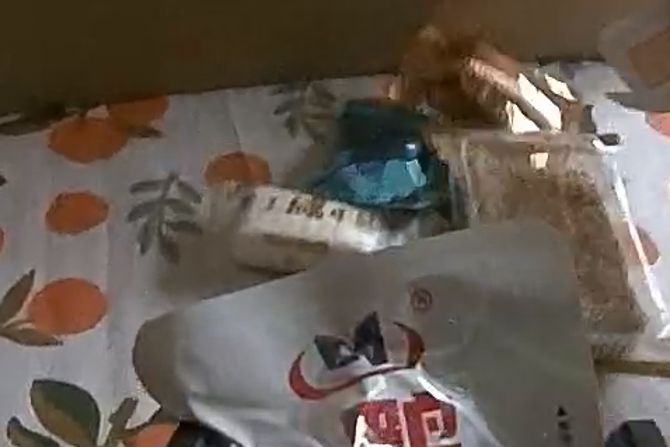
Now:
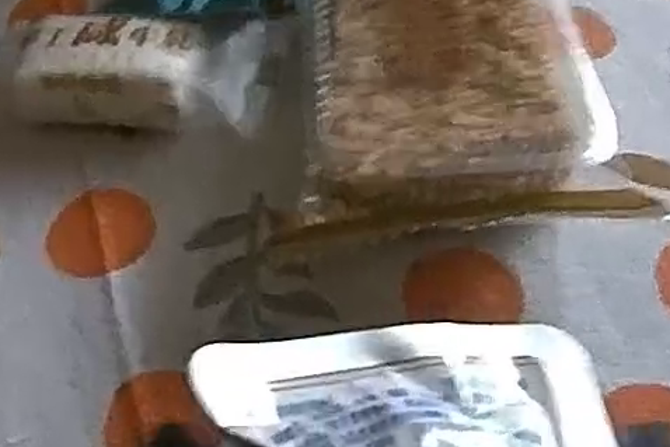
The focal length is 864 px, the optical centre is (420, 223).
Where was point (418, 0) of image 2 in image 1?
[537, 215]
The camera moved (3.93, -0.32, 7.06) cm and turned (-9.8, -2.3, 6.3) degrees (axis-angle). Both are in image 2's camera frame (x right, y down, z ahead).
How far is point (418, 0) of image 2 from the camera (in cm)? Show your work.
In image 1: (537, 215)
Lens distortion: small
With the camera's turn undone = (537, 215) rotated by (9.8, 2.3, -6.3) degrees = (565, 50)
Shift in x = 565 - 418 = 147 px
Pixels from centre = 565 - 420 = 145 px
Depth = (focal length × move right - pixels from centre × move ahead) / shift = (864 × 3.93 - 145 × 7.06) / 147 = (3395.52 - 1023.7) / 147 = 2371.82 / 147 = 16.1 cm
